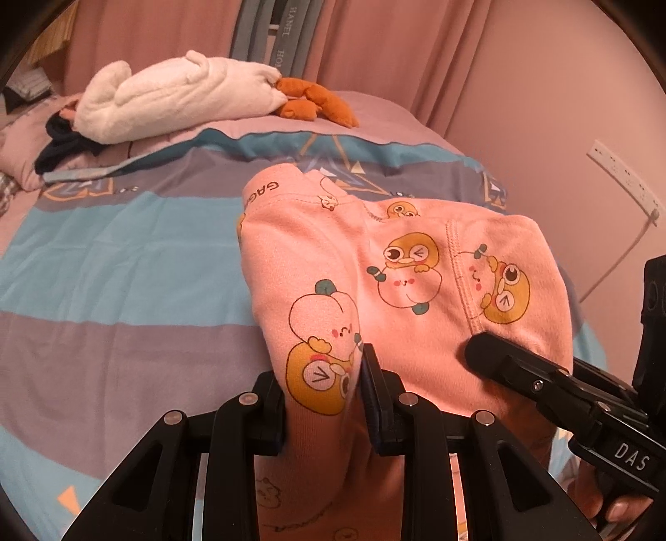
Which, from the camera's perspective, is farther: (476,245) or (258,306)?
(476,245)

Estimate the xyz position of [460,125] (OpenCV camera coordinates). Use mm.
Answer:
(714, -895, 1101)

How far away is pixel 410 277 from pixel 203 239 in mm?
278

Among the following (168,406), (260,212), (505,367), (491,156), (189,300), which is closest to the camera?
(505,367)

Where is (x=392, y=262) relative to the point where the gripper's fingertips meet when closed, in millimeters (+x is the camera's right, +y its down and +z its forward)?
(33, -47, 7)

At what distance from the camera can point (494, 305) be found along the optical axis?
0.352 feet

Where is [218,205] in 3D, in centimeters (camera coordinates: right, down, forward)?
(-17.8, -12.5, 35.9)

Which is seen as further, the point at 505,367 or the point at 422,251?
the point at 422,251

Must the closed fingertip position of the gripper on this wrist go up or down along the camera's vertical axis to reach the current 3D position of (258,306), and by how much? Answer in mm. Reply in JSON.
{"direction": "up", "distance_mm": 27}

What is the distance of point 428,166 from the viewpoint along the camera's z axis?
0.548 metres

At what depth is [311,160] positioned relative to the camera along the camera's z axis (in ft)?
1.658

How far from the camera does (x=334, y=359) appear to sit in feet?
0.288

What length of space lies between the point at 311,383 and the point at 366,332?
0.153ft

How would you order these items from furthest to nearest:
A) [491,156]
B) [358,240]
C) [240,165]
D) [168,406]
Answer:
[491,156] > [240,165] > [168,406] > [358,240]

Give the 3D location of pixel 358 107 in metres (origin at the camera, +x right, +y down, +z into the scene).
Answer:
(0.098, -0.679, 0.810)

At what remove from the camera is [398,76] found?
93.9 cm

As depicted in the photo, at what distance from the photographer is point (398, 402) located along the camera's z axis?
0.076m

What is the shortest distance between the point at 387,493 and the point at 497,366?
7.3 centimetres

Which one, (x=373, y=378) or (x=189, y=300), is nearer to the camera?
(x=373, y=378)

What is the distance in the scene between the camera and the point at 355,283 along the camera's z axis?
125 millimetres

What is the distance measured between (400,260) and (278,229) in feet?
0.228

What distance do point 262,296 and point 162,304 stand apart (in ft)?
0.670

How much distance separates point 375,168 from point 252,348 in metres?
0.486

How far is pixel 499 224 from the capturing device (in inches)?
4.63

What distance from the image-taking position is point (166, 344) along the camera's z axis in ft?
0.659

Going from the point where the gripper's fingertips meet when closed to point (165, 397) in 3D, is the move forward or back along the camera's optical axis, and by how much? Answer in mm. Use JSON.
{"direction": "forward", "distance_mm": 38}

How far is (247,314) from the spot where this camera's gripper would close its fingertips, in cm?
14.6
